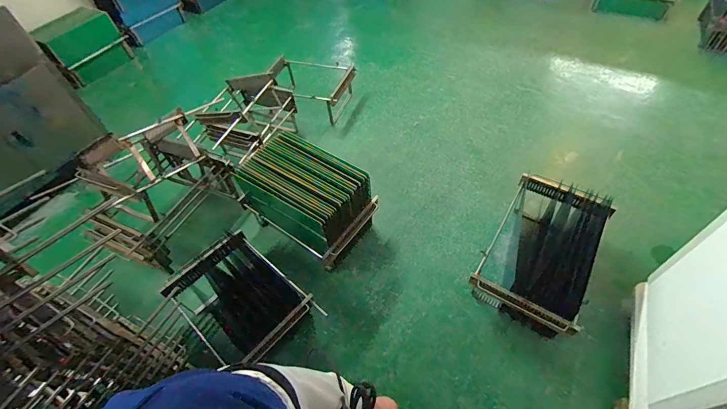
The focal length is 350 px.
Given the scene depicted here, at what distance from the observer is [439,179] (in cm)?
221.0

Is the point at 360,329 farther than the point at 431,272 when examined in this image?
No

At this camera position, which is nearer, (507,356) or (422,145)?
(507,356)

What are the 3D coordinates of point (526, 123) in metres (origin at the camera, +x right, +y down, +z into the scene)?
(1.209, -0.598, 2.589)

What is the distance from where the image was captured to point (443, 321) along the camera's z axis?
5.370 ft

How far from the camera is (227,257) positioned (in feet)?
5.69

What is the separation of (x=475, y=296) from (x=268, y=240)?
3.849 ft

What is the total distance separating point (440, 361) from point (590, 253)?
80.4 cm

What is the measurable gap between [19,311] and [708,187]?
3186 mm

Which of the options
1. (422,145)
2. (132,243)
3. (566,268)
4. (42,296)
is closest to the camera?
(42,296)

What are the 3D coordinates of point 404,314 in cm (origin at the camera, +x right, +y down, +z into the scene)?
(19.6, 52.3, 166.0)

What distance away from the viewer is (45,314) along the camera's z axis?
33.47 inches

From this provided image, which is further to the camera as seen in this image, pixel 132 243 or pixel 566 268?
pixel 132 243

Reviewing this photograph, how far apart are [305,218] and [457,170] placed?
3.387 ft

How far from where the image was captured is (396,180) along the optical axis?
2.20 metres

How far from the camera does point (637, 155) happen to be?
2.33 meters

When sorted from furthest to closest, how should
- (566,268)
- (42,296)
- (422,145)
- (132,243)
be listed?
(422,145)
(132,243)
(566,268)
(42,296)

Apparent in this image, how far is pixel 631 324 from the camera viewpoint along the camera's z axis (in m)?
1.48

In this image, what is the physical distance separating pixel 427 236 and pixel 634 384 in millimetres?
1055

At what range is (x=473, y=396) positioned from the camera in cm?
142.8

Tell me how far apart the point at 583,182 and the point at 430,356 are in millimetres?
1521

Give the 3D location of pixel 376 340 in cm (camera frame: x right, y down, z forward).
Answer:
(6.1, 62.0, 159.0)

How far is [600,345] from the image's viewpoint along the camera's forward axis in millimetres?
1532
